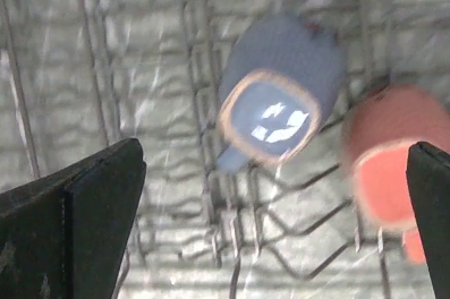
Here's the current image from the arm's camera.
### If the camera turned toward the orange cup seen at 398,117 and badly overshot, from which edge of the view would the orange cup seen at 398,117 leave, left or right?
left

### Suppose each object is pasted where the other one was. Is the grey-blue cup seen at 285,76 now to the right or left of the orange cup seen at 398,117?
right

